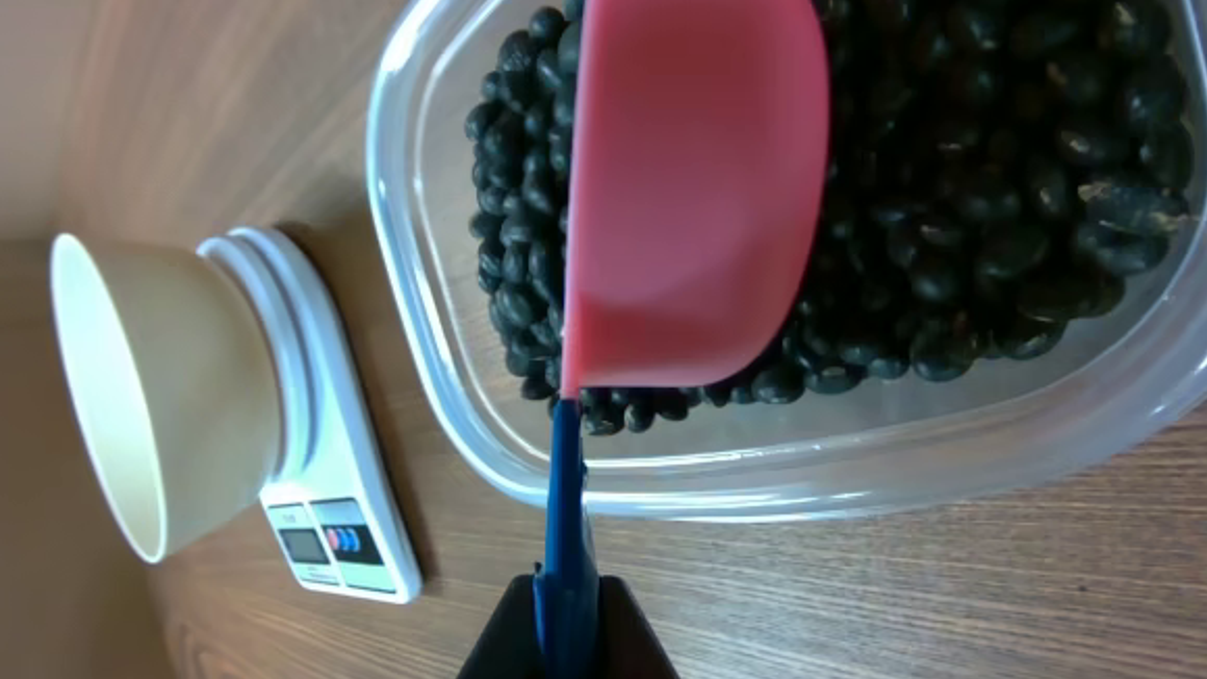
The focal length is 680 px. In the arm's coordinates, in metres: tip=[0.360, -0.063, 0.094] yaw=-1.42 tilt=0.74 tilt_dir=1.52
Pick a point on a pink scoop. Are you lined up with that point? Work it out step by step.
Pink scoop: at (700, 132)
Spot straight below the gripper: (710, 512)
Gap right in the image ≈ -0.001 m
Gap up in the image ≈ 0.064 m
Image right, in the arm's axes = (cos(yaw), sin(yaw)) = (cos(-1.42), sin(-1.42)) = (0.150, -0.989)
Image up, in the arm's axes = (-sin(yaw), cos(yaw)) = (0.989, 0.150)
Move = gap right × image right + gap up × image up = -0.001 × (0.150, -0.989) + 0.064 × (0.989, 0.150) = (0.063, 0.011) m
Goal = tip + move = (0.360, -0.063) + (0.063, 0.011) = (0.423, -0.052) m
Length of the move = √(0.063² + 0.011²) = 0.064 m
Lined up (within 0.02 m)? 0.064 ≥ 0.02, so no
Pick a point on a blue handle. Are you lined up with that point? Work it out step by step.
Blue handle: at (567, 573)
Spot straight below the gripper: (710, 512)
Gap right in the image ≈ 0.008 m, ignoring height (the point only appears left of the landing spot because of the viewpoint)
Gap up in the image ≈ 0.014 m, ignoring height (the point only appears below the landing spot because of the viewpoint)
Image right, in the arm's axes = (cos(yaw), sin(yaw)) = (cos(-1.42), sin(-1.42)) = (0.150, -0.989)
Image up, in the arm's axes = (-sin(yaw), cos(yaw)) = (0.989, 0.150)
Move = gap right × image right + gap up × image up = 0.008 × (0.150, -0.989) + 0.014 × (0.989, 0.150) = (0.015, -0.006) m
Goal = tip + move = (0.360, -0.063) + (0.015, -0.006) = (0.375, -0.069) m
Length of the move = √(0.015² + (-0.006)²) = 0.016 m
Lined up (within 0.02 m)? 0.016 < 0.02, so yes
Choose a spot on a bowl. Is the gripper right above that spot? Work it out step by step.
Bowl: at (904, 444)
Spot straight below the gripper: (710, 512)
Gap right in the image ≈ 0.030 m
Gap up in the image ≈ 0.022 m
Image right, in the arm's axes = (cos(yaw), sin(yaw)) = (cos(-1.42), sin(-1.42)) = (0.150, -0.989)
Image up, in the arm's axes = (-sin(yaw), cos(yaw)) = (0.989, 0.150)
Move = gap right × image right + gap up × image up = 0.030 × (0.150, -0.989) + 0.022 × (0.989, 0.150) = (0.026, -0.026) m
Goal = tip + move = (0.360, -0.063) + (0.026, -0.026) = (0.386, -0.089) m
Length of the move = √(0.026² + (-0.026)²) = 0.037 m
Lined up (within 0.02 m)? 0.037 ≥ 0.02, so no
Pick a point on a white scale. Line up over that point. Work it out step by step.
White scale: at (325, 498)
Spot straight below the gripper: (710, 512)
Gap right in the image ≈ -0.268 m
Gap up in the image ≈ -0.118 m, ignoring height (the point only appears above the landing spot because of the viewpoint)
Image right, in the arm's axes = (cos(yaw), sin(yaw)) = (cos(-1.42), sin(-1.42)) = (0.150, -0.989)
Image up, in the arm's axes = (-sin(yaw), cos(yaw)) = (0.989, 0.150)
Move = gap right × image right + gap up × image up = -0.268 × (0.150, -0.989) + (-0.118) × (0.989, 0.150) = (-0.157, 0.247) m
Goal = tip + move = (0.360, -0.063) + (-0.157, 0.247) = (0.203, 0.184) m
Length of the move = √((-0.157)² + 0.247²) = 0.293 m
Lined up before moving (within 0.02 m)? 0.293 ≥ 0.02, so no
